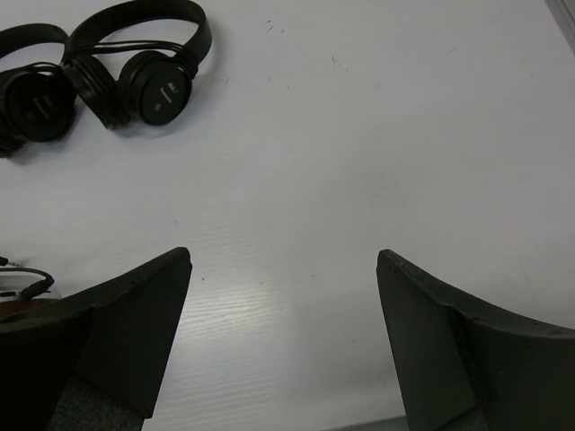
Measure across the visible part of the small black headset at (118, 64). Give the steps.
Physical size ≈ 12.8 cm
Edge pixels: (63, 64), (199, 64)
Size in pixels = 199 − 63 = 136 px
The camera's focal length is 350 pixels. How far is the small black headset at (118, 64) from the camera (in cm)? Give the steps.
Distance from the camera = focal length × physical size ÷ size in pixels = 350 × 12.8 ÷ 136 = 32.9 cm
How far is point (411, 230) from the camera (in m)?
0.311
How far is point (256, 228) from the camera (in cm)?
32.6
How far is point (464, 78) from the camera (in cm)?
35.3
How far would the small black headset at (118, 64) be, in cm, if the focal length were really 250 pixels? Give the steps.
Distance from the camera = focal length × physical size ÷ size in pixels = 250 × 12.8 ÷ 136 = 23.5 cm
